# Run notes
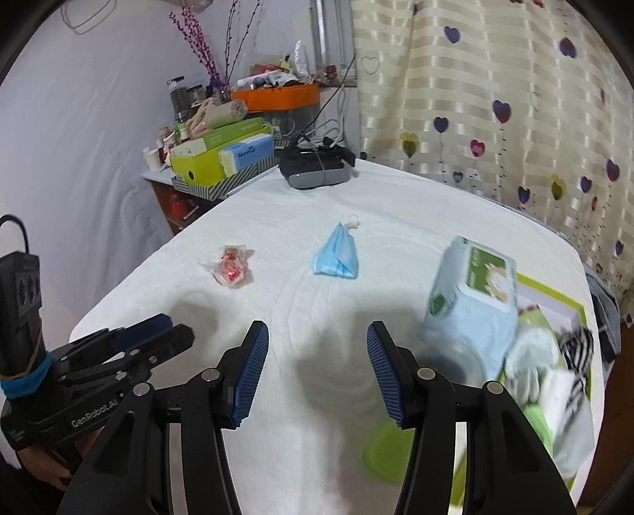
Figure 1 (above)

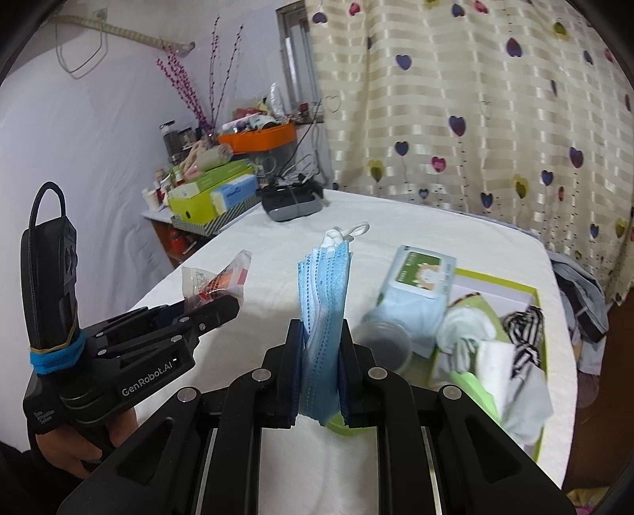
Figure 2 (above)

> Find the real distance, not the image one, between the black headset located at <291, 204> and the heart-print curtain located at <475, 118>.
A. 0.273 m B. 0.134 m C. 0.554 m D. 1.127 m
C. 0.554 m
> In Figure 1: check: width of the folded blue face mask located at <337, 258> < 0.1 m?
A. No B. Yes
B. Yes
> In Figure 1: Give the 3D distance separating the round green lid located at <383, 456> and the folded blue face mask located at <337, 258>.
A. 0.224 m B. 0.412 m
A. 0.224 m
